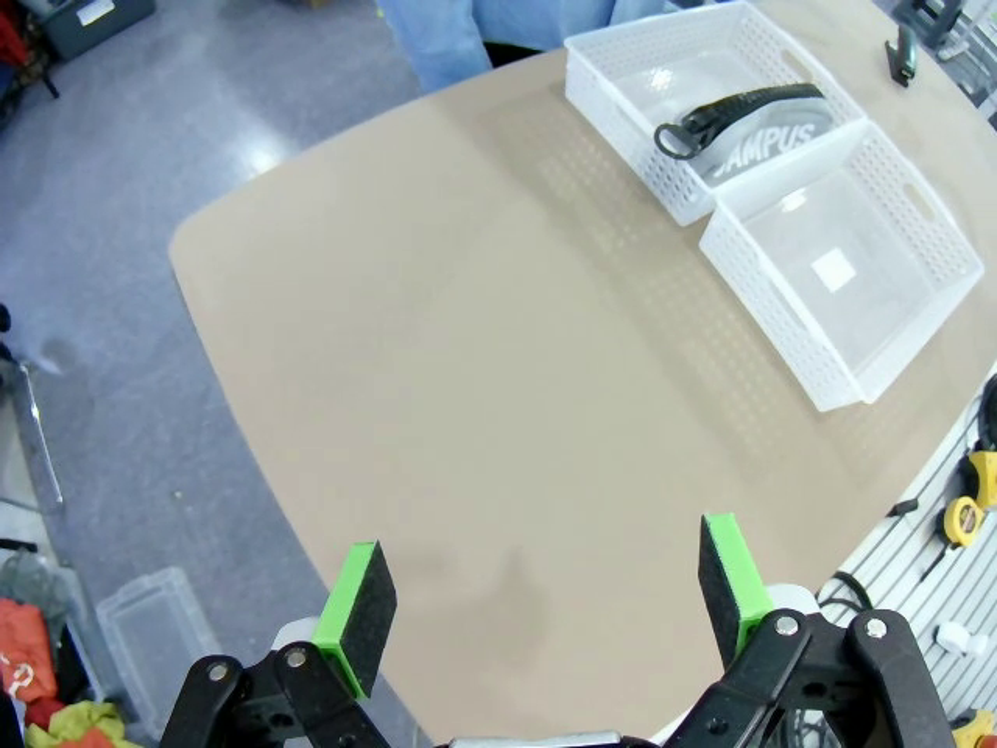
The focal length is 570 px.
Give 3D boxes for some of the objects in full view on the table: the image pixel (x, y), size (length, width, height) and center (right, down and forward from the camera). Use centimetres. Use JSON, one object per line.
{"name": "white plastic basket", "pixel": [846, 257], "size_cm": [30.4, 22.3, 7.4], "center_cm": [35.7, -12.5, 47.5]}

